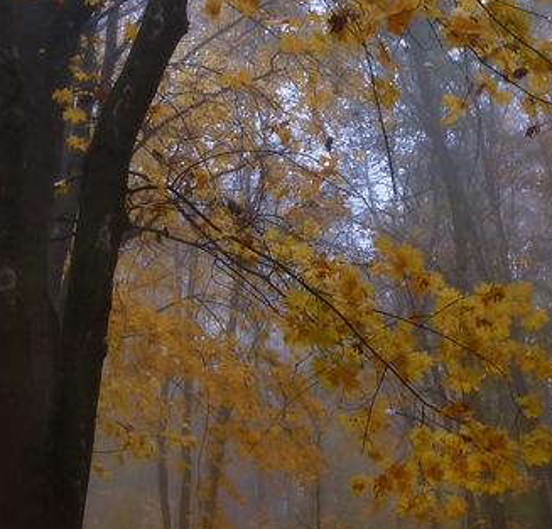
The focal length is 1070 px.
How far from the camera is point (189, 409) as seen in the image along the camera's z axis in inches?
808

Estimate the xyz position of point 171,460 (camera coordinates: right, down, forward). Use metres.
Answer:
(-3.13, 5.86, 31.66)

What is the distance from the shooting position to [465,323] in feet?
18.6

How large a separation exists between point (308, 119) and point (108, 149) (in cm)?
835

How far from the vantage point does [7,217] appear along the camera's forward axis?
19.7 ft

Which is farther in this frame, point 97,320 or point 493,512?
point 493,512

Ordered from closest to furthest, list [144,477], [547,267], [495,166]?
[495,166] < [547,267] < [144,477]

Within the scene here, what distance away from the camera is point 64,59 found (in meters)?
6.77

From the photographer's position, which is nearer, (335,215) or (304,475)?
(335,215)

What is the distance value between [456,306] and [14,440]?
2.51 meters

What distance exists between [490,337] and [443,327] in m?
0.26

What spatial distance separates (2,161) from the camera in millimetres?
5961

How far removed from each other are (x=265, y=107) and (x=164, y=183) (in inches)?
178

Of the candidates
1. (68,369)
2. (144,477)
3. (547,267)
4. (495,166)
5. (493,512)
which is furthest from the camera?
(144,477)

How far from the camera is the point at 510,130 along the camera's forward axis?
20.6 m

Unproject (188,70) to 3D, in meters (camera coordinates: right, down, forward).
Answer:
(-1.01, -2.19, 12.29)

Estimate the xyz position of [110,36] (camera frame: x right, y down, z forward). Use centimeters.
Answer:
(-163, -222, 1057)

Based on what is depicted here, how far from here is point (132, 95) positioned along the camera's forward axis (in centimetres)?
595

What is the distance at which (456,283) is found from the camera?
1719 centimetres

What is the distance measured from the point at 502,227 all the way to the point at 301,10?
8.55 meters

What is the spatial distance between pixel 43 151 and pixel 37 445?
6.04 ft

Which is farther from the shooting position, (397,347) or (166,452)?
(166,452)

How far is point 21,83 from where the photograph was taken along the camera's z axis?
606 centimetres
